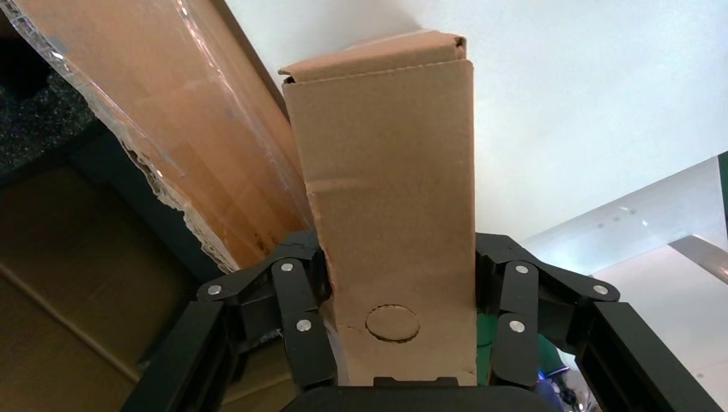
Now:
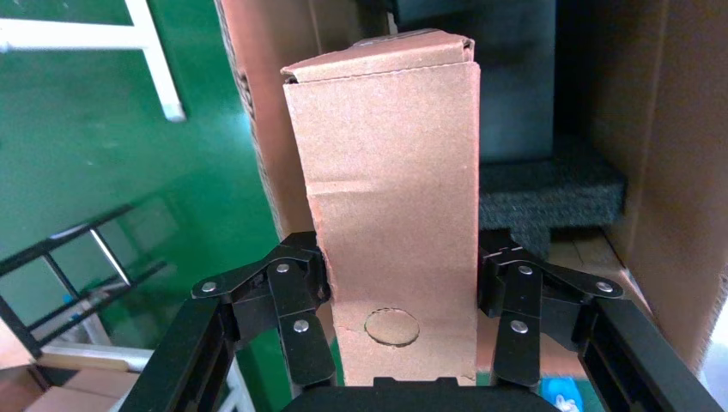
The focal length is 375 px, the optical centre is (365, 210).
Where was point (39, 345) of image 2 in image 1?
out of view
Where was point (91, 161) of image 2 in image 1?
out of view
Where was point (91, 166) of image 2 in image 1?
out of view
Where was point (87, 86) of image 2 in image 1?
out of view
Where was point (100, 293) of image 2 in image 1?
out of view
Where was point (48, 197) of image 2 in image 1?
out of view
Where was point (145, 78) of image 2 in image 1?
out of view
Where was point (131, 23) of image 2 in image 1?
out of view
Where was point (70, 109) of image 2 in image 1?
out of view
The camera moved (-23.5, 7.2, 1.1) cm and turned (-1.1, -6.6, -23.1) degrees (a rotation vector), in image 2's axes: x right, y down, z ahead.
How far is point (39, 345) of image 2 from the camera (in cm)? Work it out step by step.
In image 1: out of view, so can't triangulate
Depth by eye ≈ 99.3 cm
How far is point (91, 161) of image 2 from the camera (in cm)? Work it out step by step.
In image 1: out of view, so can't triangulate
Depth by eye ≈ 116.6 cm
